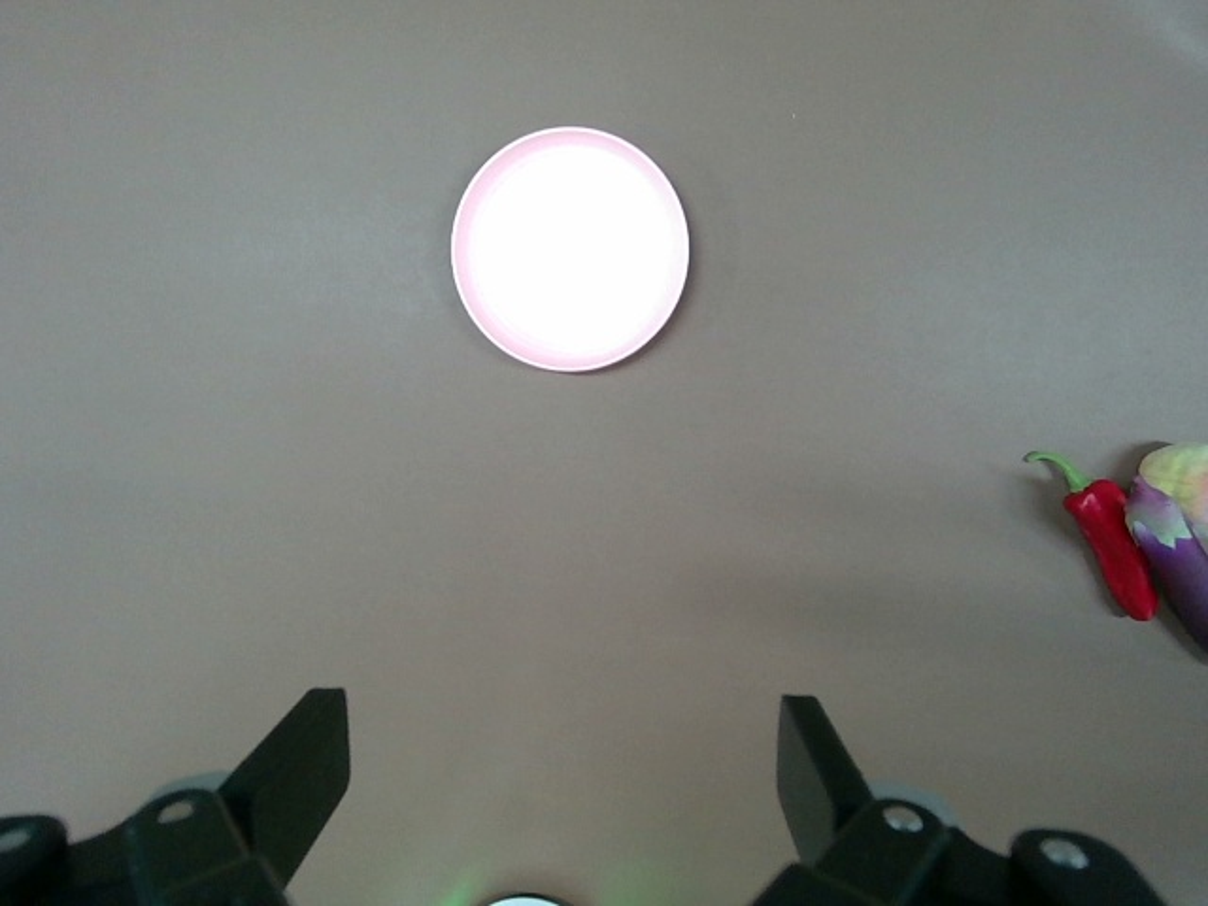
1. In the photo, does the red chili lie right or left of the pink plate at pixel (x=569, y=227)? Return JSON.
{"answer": "right"}
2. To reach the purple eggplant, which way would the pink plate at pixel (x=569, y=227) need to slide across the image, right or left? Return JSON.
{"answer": "right"}
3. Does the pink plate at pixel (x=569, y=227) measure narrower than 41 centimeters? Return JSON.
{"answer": true}
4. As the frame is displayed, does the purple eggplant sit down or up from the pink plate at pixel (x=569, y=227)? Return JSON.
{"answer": "down"}
